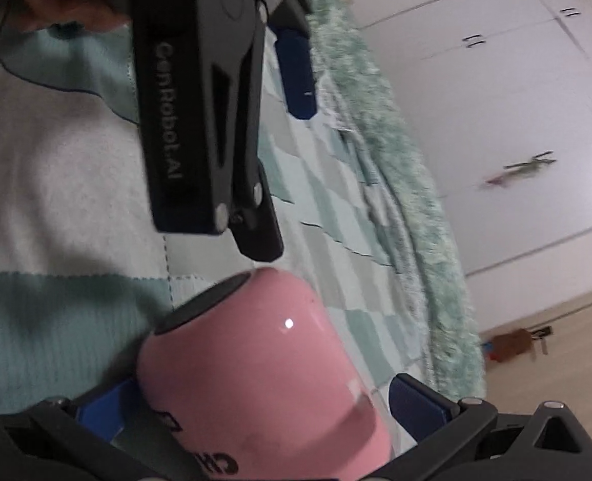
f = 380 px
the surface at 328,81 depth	89.8 centimeters
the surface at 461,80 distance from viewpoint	203.5 centimeters
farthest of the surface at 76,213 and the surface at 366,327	The surface at 366,327
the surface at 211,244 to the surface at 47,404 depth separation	15.8 centimeters
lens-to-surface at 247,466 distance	10.4 centimeters
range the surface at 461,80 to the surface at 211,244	232.1 centimeters
